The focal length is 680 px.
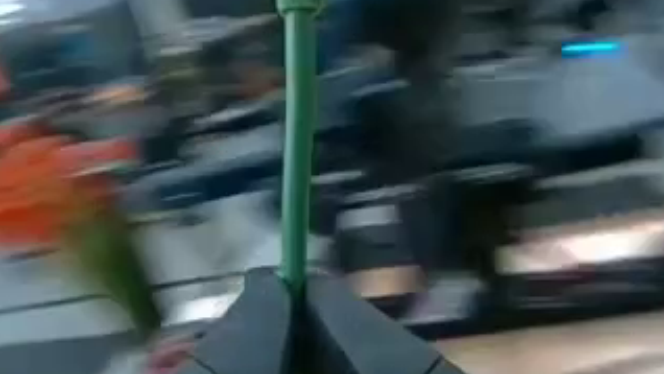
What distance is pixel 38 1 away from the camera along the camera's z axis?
4.114 m

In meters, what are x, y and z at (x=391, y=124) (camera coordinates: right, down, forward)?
(0.037, -0.041, 0.455)

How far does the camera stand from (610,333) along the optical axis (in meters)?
0.626

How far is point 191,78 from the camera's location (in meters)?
1.186

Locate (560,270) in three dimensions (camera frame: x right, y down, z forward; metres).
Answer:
(0.222, 0.082, 0.709)

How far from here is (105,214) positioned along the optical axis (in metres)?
0.470

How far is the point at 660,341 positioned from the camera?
59.7 centimetres

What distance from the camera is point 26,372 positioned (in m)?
2.905

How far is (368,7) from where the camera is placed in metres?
0.435

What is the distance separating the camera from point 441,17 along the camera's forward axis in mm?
464

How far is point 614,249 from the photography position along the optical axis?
0.722 metres

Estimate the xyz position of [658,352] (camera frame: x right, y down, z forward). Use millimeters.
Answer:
(259, 133, 586)

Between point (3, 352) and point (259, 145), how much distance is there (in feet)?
8.975

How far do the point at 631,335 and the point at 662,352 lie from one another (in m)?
0.033

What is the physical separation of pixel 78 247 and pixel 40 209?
0.046 meters
